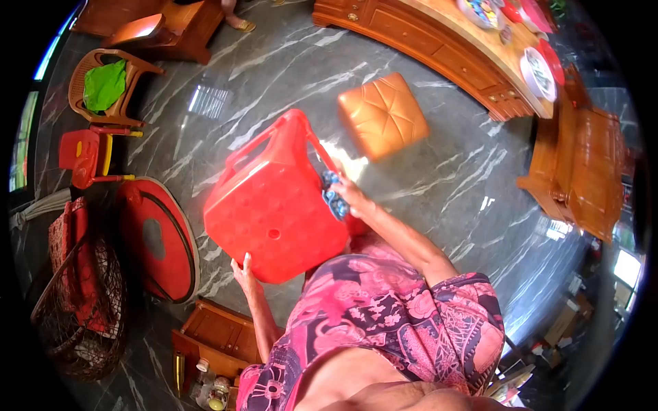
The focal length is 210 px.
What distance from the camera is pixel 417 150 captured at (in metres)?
1.18

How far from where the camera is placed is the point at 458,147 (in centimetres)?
121.1

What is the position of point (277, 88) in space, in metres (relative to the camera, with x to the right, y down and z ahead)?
(-0.307, -0.713, 1.107)

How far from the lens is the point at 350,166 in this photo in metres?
3.82

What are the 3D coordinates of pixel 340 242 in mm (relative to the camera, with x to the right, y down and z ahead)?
(30, 92, 531)

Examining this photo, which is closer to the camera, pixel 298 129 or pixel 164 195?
pixel 298 129

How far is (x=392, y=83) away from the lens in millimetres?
794

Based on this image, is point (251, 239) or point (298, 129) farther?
point (298, 129)

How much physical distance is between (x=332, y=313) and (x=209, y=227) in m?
0.37

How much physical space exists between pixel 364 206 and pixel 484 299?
30.4 cm

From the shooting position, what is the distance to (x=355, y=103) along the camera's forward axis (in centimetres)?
80.9

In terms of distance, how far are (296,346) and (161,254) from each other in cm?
173.2

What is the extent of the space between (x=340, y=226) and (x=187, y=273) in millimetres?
1461

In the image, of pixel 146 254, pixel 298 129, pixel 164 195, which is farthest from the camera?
pixel 146 254

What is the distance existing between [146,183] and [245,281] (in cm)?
148.3

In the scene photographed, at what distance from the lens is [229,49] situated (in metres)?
1.08

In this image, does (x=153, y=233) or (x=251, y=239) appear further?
(x=153, y=233)

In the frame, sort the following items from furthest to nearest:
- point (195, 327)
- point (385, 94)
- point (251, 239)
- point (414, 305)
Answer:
1. point (195, 327)
2. point (385, 94)
3. point (251, 239)
4. point (414, 305)

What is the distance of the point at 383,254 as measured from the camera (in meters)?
0.55

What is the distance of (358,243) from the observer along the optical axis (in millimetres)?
642

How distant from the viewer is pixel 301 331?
27.4 cm

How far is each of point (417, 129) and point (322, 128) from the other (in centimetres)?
54.5

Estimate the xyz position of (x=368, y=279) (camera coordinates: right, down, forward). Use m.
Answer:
(0.072, 0.132, 0.358)
